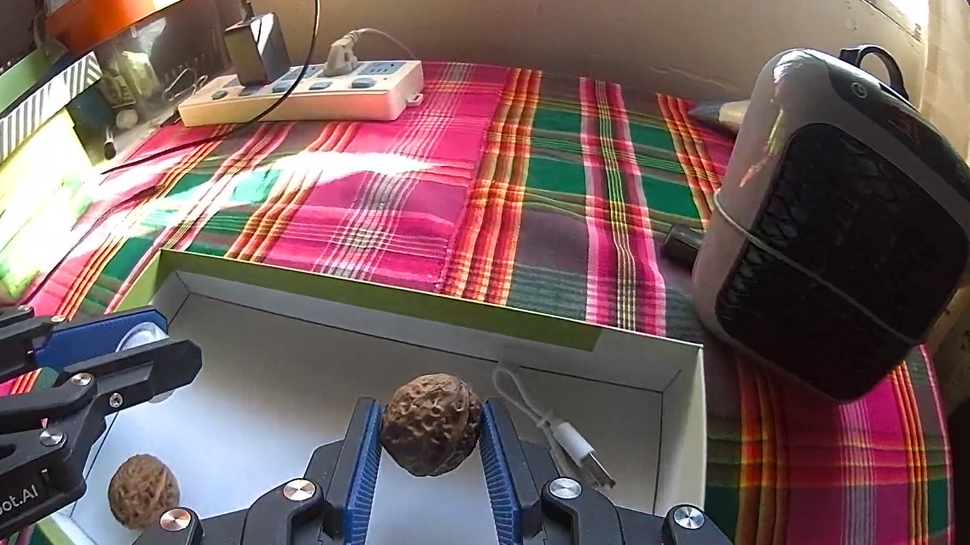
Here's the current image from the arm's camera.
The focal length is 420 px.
I'd like to know the width of the walnut at 434,414. In m, please. Just the number. 0.029
